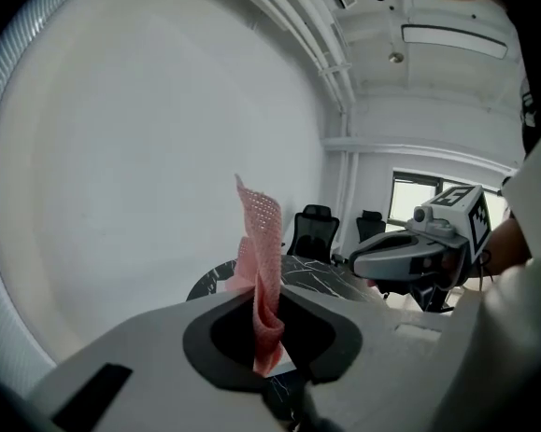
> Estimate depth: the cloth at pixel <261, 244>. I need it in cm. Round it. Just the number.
8
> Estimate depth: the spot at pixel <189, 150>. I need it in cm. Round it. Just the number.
70
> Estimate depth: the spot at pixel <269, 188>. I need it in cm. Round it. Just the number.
131
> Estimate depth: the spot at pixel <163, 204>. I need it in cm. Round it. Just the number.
65
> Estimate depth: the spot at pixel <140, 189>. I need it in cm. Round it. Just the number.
54
